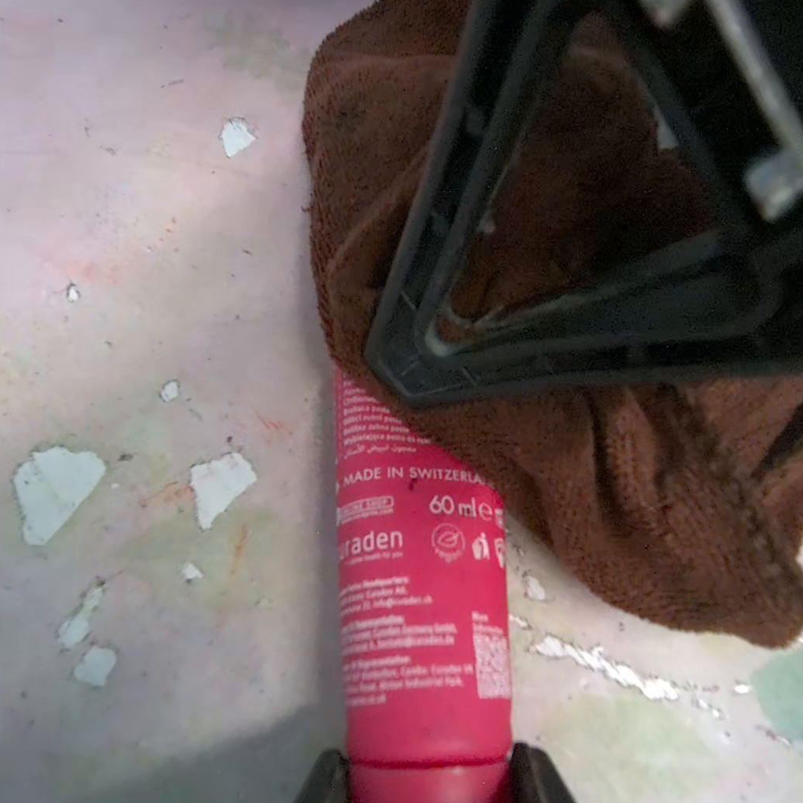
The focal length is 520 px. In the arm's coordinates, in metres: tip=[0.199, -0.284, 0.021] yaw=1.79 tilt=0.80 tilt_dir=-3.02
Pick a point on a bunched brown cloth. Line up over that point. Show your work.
Bunched brown cloth: at (672, 493)
Going straight down, the gripper lands at: (432, 753)
Offset right in the picture ≈ 0.035 m
Offset up in the picture ≈ 0.037 m
Picture right, in the arm's axes = (cos(yaw), sin(yaw)) = (cos(1.79), sin(1.79)) = (-0.217, 0.976)
Picture up, in the arm's axes = (-sin(yaw), cos(yaw)) = (-0.976, -0.217)
Move = offset right × picture right + offset up × picture up = 0.035 × (-0.217, 0.976) + 0.037 × (-0.976, -0.217) = (-0.044, 0.026) m
New position = tip + move = (0.199, -0.284) + (-0.044, 0.026) = (0.155, -0.258) m
Distance to move = √((-0.044)² + 0.026²) = 0.051 m
Lined up to begin with (within 0.02 m)? 0.051 ≥ 0.02, so no
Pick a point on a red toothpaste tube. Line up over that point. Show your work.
Red toothpaste tube: at (425, 588)
Going straight down, the gripper lands at: (432, 753)
Offset right in the picture ≈ -0.002 m
Offset up in the picture ≈ 0.026 m
Picture right, in the arm's axes = (cos(yaw), sin(yaw)) = (cos(1.79), sin(1.79)) = (-0.217, 0.976)
Picture up, in the arm's axes = (-sin(yaw), cos(yaw)) = (-0.976, -0.217)
Move = offset right × picture right + offset up × picture up = -0.002 × (-0.217, 0.976) + 0.026 × (-0.976, -0.217) = (-0.025, -0.008) m
New position = tip + move = (0.199, -0.284) + (-0.025, -0.008) = (0.174, -0.292) m
Distance to move = √((-0.025)² + (-0.008)²) = 0.026 m
Lined up to begin with (within 0.02 m)? 0.026 ≥ 0.02, so no
